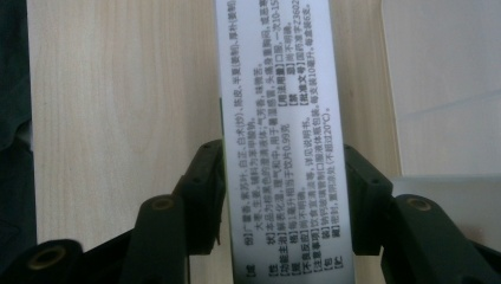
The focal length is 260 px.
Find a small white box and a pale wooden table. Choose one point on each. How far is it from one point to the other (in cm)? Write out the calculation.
Small white box: at (278, 107), depth ≈ 5.9 cm
Pale wooden table: at (119, 89), depth ≈ 15.0 cm
Gap in the image plane ≈ 8.6 cm
Depth gap = 15.0 − 5.9 = 9.1 cm
Straight-line distance = √(gap in the image plane² + depth gap²) = √(8.6² + 9.1²) = 12.5 cm
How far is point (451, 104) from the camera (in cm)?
15.3
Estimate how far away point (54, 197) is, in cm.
14.9
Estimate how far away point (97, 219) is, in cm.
15.0
